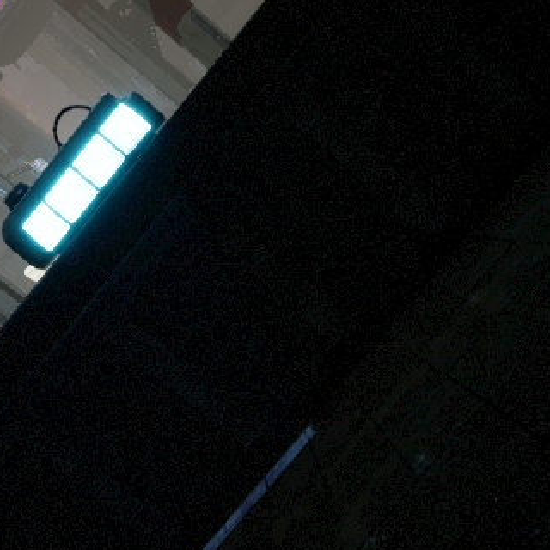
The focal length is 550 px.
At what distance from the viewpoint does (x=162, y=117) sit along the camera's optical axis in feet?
11.8

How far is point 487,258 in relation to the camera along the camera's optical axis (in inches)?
128

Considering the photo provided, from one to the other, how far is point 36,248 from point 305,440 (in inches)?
85.6

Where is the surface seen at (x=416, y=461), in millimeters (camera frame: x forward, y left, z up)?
(2419, -608, -811)

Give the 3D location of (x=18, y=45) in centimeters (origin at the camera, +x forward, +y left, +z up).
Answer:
(4933, 2365, 2103)

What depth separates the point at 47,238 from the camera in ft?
11.5

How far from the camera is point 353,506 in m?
2.57

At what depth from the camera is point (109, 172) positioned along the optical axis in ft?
11.5

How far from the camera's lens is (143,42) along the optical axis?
3176 cm

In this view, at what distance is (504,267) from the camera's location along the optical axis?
3.02m

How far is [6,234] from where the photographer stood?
11.6ft

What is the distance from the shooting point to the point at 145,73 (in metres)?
31.6

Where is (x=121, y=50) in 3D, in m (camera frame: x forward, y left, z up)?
(30.89, 8.79, 12.70)
